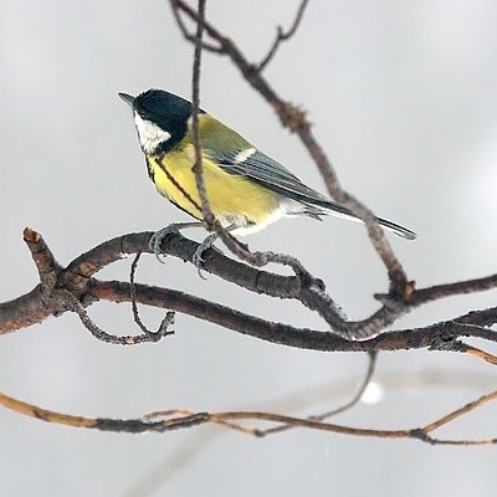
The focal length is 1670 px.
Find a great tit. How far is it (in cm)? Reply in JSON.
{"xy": [224, 170], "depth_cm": 72.0}
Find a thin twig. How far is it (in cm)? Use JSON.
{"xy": [175, 418], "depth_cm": 64.6}
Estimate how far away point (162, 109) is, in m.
0.719
